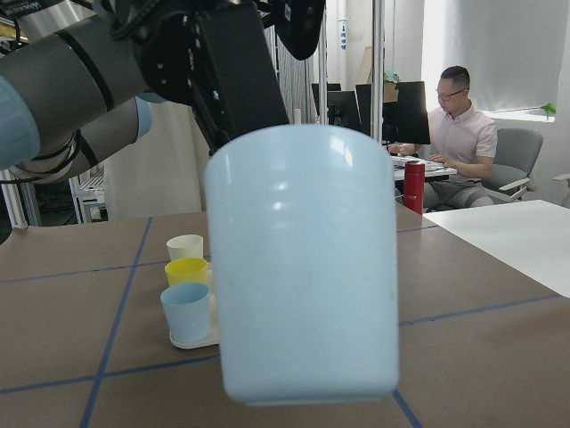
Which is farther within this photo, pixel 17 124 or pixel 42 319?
pixel 42 319

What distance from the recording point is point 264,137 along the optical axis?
0.159 m

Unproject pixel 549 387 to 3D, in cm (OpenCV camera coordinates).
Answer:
(34.5, 22.8, 53.5)

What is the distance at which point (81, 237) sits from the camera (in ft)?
3.924

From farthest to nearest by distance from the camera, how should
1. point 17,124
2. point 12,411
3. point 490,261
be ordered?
point 490,261 > point 12,411 > point 17,124

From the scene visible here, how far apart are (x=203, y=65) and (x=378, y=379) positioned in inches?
7.05

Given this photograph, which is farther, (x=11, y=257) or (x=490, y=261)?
(x=11, y=257)

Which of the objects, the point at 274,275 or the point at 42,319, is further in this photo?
the point at 42,319

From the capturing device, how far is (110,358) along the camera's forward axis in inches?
25.44

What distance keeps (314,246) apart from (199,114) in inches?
5.93

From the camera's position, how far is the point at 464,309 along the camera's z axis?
2.376 feet

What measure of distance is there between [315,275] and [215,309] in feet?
2.138

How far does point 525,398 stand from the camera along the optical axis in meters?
0.520

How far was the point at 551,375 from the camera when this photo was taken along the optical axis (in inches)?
21.81

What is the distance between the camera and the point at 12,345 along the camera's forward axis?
692mm

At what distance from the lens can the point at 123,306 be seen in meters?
0.802

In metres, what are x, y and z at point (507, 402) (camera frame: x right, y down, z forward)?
(0.277, 0.238, 0.514)

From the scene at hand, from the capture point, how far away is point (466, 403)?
1.700 feet

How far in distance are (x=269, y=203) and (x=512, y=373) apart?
565 millimetres

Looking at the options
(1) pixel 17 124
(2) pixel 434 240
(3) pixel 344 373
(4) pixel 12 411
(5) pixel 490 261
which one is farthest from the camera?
(2) pixel 434 240

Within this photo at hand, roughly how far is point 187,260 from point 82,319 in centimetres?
21.8

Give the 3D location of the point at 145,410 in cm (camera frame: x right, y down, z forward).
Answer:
(-18.3, 25.8, 53.7)
